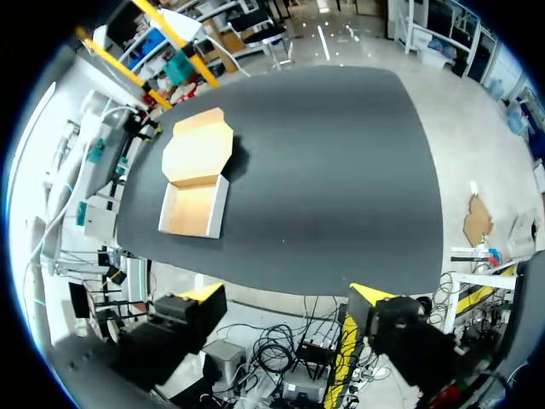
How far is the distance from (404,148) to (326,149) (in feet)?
0.64

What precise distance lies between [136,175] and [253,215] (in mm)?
674

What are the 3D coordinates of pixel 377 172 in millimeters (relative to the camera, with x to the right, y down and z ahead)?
(197, -98, 333)

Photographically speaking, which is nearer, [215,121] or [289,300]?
[215,121]

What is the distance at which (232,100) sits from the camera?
50.3 centimetres

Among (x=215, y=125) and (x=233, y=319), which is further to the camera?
(x=233, y=319)

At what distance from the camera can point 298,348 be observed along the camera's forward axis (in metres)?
0.86

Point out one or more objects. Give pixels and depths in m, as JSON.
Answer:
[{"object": "box", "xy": [194, 181], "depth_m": 0.419}]

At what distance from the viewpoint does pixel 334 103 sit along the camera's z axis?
397 millimetres

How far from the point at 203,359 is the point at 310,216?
1088 mm

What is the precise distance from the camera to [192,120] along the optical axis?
0.39 metres

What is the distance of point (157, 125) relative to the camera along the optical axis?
54.5 cm

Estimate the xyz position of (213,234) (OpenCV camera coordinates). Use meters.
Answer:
(-0.157, 0.035, 0.370)

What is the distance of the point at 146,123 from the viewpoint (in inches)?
19.42

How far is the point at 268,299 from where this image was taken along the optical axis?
105.9cm

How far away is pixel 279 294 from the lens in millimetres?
1047

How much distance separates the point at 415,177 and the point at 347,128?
0.643 feet
